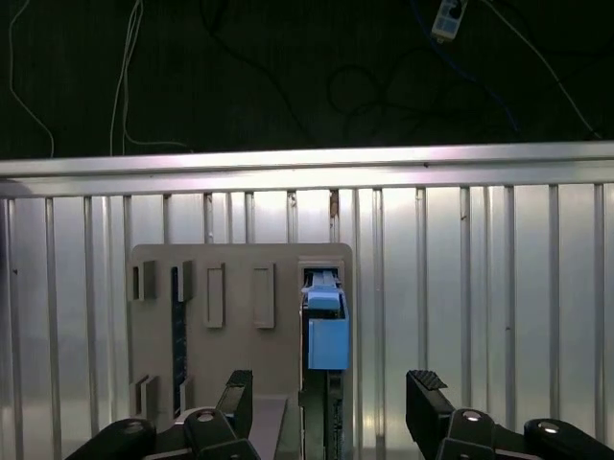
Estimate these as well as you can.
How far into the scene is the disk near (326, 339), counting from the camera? 19.6 cm
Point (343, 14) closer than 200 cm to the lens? yep
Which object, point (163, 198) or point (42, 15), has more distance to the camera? point (42, 15)
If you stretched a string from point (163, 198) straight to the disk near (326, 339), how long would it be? 24.0 cm
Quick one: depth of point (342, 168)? 35.4 cm
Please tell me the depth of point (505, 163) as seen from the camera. 34.3 cm
